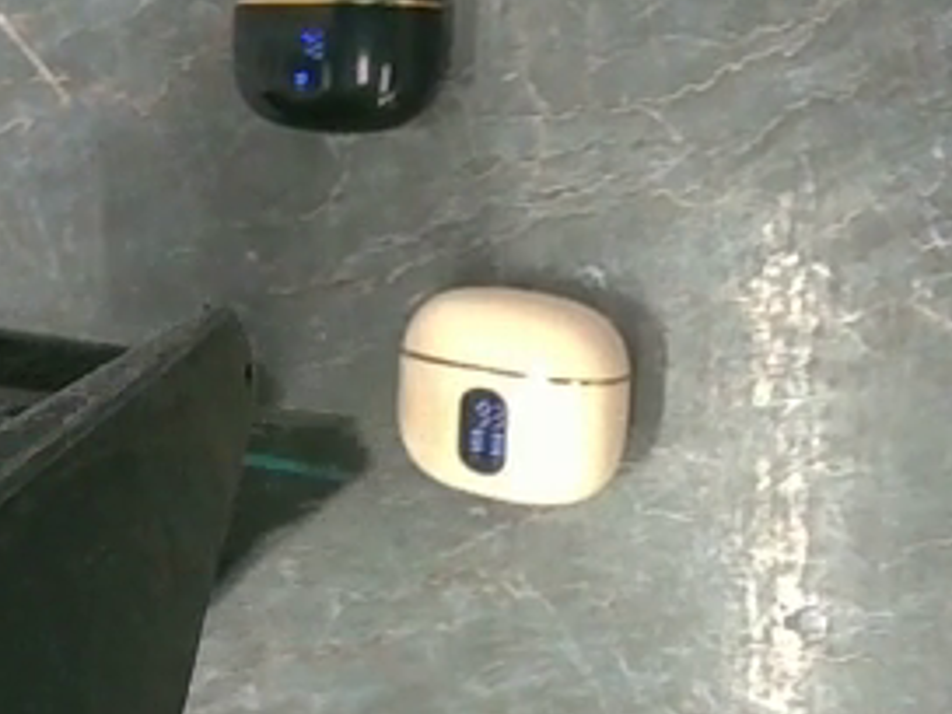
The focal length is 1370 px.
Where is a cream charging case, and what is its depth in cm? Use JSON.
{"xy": [512, 372], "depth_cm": 28.8}
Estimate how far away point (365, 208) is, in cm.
33.2
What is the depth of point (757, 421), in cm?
29.0
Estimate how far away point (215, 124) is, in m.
0.351
